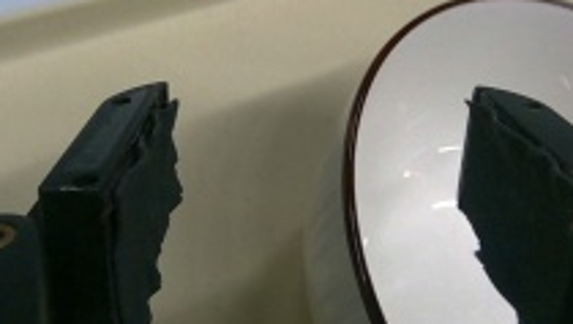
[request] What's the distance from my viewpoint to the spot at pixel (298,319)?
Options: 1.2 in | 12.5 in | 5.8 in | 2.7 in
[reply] 5.8 in
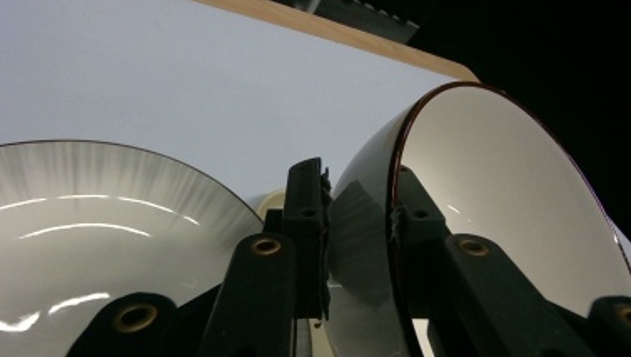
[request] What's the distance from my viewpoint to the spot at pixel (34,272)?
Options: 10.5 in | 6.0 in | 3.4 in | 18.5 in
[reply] 6.0 in
